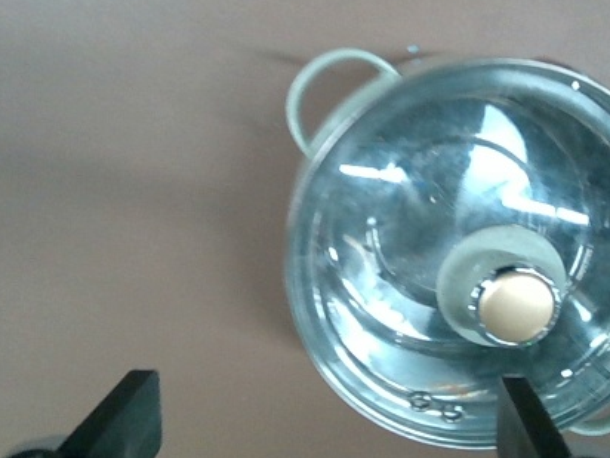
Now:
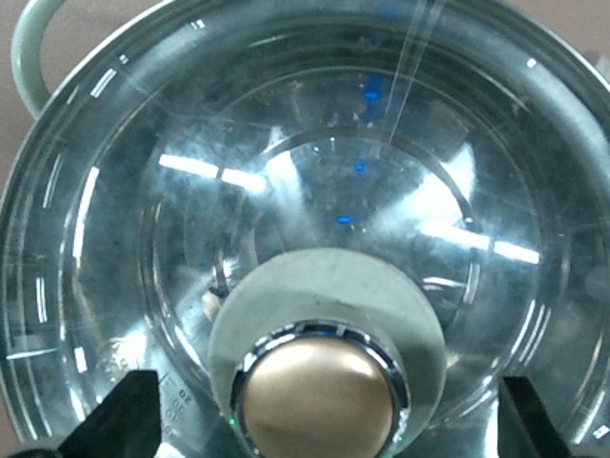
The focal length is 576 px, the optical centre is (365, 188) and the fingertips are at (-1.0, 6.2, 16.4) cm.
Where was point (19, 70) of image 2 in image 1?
[295, 117]
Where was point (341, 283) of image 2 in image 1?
[514, 244]
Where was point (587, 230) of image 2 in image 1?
out of view
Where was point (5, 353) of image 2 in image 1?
[304, 300]
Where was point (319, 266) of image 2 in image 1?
[501, 235]
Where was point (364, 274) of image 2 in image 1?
[525, 238]
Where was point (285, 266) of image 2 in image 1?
[482, 236]
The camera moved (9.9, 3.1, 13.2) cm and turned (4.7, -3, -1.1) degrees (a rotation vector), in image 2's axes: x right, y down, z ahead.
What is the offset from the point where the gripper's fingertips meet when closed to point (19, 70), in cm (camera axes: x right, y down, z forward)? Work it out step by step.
Match in image 1: (295, 117)
Lens distortion: small
With the camera's turn undone = (295, 117) rotated by (-4.7, 3, 1.1) degrees = (327, 164)
Parallax in x = 327 - 19 = 308 px
Pixels from centre = 327 - 365 = -38 px
Depth = (focal length * move right - pixels from centre * move ahead) / parallax = (576 * 9.9 - (-38) * 13.2) / 308 = (5702.4 - (-501.6)) / 308 = 6204 / 308 = 20.1 cm
Right of the camera ~ -12.2 cm
Down from the camera ~ -4.2 cm
Offset = (right, down, depth) - fingertips = (-12.2, -4.2, 20.1) - (-1.0, 6.2, 16.4) = (-11.2, -10.4, 3.7) cm
Between the fingers? no
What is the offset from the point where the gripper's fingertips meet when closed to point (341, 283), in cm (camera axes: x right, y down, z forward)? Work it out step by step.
Match in image 1: (514, 244)
Lens distortion: small
With the camera's turn undone = (514, 244) rotated by (-4.7, 3, 1.1) degrees = (547, 297)
Parallax in x = 547 - 341 = 206 px
Pixels from centre = 547 - 365 = 182 px
Depth = (focal length * move right - pixels from centre * move ahead) / parallax = (576 * 9.9 - 182 * 13.2) / 206 = (5702.4 - 2402.4) / 206 = 3300 / 206 = 16.0 cm
Right of the camera = (x - centre x) * depth / focal length = (341 - 365) * 16.0 / 576 = -0.7 cm
Down from the camera = (y - centre y) * depth / focal length = (283 - 188) * 16.0 / 576 = 2.6 cm
Offset = (right, down, depth) - fingertips = (-0.7, 2.6, 16.0) - (-1.0, 6.2, 16.4) = (0.3, -3.6, -0.4) cm
Between the fingers? no
